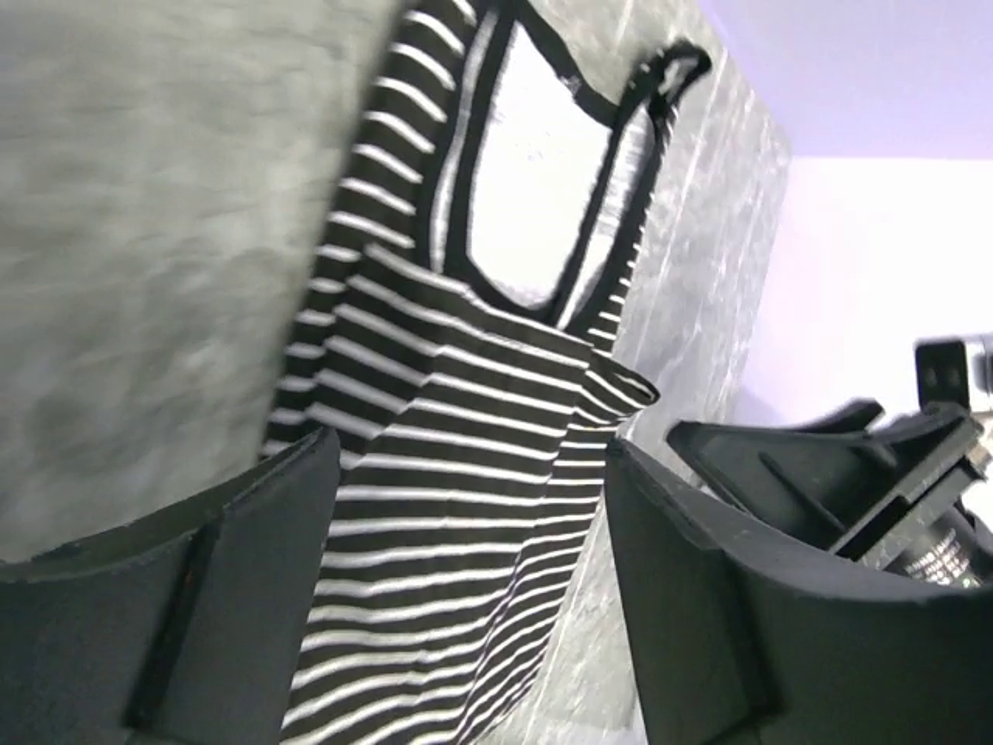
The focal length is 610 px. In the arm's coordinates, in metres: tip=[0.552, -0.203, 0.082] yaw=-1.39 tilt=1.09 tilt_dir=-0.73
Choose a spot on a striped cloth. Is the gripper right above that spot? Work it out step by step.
Striped cloth: at (474, 399)
Where the gripper would land: (332, 407)
Error right in the image ≈ 0.048 m
Error up in the image ≈ -0.008 m
Image right, in the arm's axes = (cos(yaw), sin(yaw)) = (cos(-1.39), sin(-1.39)) = (0.180, -0.984)
Image up, in the arm's axes = (-sin(yaw), cos(yaw)) = (0.984, 0.180)
Move = error right × image right + error up × image up = 0.048 × (0.180, -0.984) + (-0.008) × (0.984, 0.180) = (0.001, -0.049) m
New position = tip + move = (0.552, -0.203) + (0.001, -0.049) = (0.553, -0.252) m
Length of the move = √(0.001² + (-0.049)²) = 0.049 m
Lined up (within 0.02 m)? 0.049 ≥ 0.02, so no
